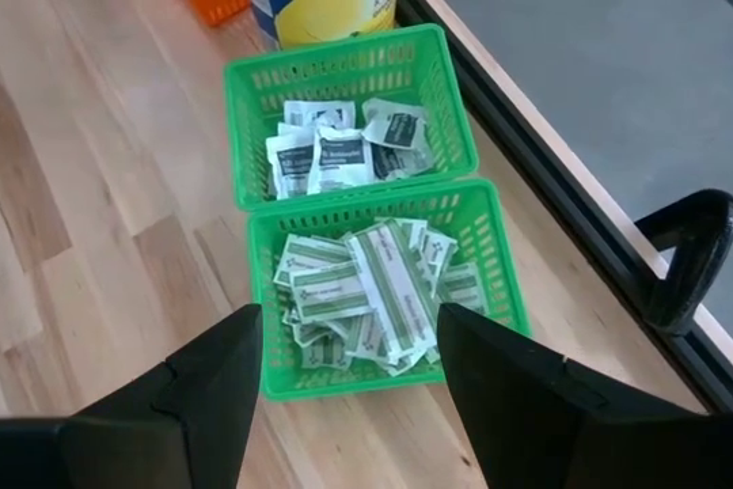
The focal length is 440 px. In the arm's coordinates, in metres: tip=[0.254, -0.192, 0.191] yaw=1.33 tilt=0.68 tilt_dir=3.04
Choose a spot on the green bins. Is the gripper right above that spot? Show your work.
Green bins: at (342, 338)
Going straight down, the gripper lands at: (364, 356)
Gap right in the picture: about -0.014 m
Gap up in the picture: about 0.013 m
Picture right, in the arm's axes = (cos(yaw), sin(yaw)) = (cos(1.33), sin(1.33)) = (0.238, 0.971)
Picture up, in the arm's axes = (-sin(yaw), cos(yaw)) = (-0.971, 0.238)
Move = gap right * picture right + gap up * picture up = -0.014 * (0.238, 0.971) + 0.013 * (-0.971, 0.238) = (-0.016, -0.011) m
Goal = tip + move = (0.254, -0.192) + (-0.016, -0.011) = (0.238, -0.203) m
Length of the move = sqrt((-0.016)^2 + (-0.011)^2) = 0.019 m
Lined up (within 0.02 m)? 0.019 < 0.02, so yes
